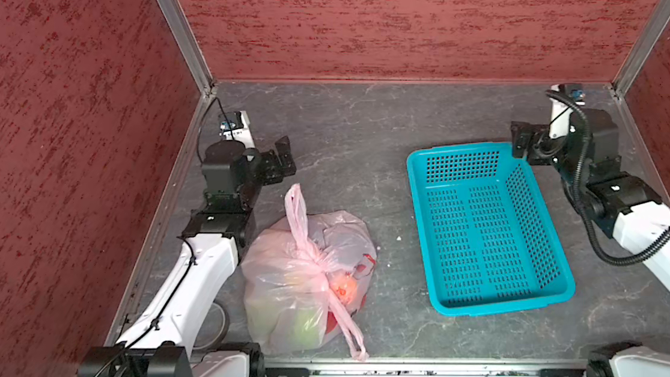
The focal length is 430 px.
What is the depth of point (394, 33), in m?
1.136
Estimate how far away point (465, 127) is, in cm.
114.8
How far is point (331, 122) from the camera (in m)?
1.150
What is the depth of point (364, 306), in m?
0.844
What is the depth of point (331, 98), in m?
1.213
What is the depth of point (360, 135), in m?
1.128
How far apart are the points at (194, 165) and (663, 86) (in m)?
1.183
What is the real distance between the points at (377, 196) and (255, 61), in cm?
53.4
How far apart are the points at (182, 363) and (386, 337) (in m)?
0.478
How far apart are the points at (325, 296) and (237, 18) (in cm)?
71.7
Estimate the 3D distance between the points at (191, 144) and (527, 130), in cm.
85.7
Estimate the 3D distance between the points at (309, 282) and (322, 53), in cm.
61.8
